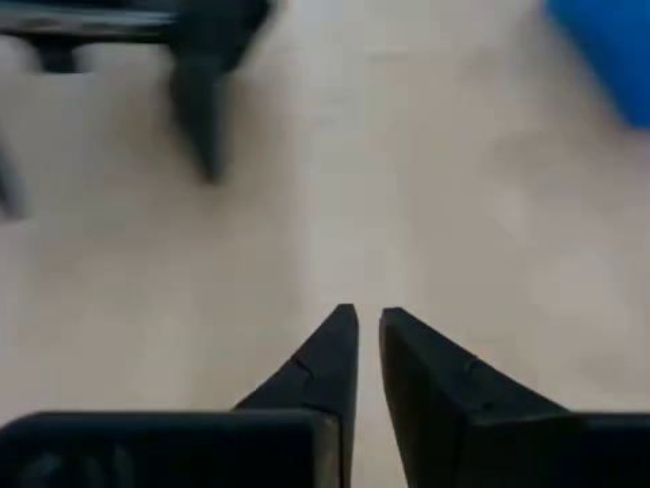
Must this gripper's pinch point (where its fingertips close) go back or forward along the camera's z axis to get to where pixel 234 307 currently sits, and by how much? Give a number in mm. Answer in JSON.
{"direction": "forward", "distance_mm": 74}

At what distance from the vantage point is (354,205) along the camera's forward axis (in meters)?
0.212

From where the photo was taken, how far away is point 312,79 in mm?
255

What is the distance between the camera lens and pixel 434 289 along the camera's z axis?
0.193 m

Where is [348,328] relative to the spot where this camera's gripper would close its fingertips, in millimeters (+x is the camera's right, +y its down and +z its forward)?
(-5, -3, -19)

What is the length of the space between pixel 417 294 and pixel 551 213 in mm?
85

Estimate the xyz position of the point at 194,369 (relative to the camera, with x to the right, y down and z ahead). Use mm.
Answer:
(-51, 49, 170)

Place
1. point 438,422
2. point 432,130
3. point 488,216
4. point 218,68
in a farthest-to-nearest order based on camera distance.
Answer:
point 432,130
point 488,216
point 218,68
point 438,422

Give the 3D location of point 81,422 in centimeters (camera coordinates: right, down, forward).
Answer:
(-2.0, 1.4, 3.5)

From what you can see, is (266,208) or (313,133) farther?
(313,133)

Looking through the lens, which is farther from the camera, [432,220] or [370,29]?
[370,29]

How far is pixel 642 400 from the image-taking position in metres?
0.174

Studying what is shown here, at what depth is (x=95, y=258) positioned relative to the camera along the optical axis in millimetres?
191

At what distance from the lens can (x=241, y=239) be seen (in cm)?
20.0

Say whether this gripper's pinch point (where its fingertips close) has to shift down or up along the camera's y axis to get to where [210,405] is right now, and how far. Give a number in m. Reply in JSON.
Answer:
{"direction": "down", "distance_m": 0.041}

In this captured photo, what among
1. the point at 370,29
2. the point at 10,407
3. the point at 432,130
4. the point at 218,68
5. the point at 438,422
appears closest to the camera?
the point at 438,422

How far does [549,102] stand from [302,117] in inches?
5.70

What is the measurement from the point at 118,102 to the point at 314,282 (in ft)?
0.491

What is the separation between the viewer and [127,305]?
18.1 cm

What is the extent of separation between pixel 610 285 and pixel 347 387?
0.602 ft

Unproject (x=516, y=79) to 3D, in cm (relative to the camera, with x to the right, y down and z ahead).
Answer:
(11.5, -9.9, 26.5)

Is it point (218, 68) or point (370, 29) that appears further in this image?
point (370, 29)

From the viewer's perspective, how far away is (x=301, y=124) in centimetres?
23.7

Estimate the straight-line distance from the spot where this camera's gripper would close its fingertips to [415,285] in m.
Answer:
0.090

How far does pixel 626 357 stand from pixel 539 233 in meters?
0.064

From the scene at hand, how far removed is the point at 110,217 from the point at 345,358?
16.5 cm

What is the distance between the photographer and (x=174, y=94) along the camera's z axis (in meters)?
0.190
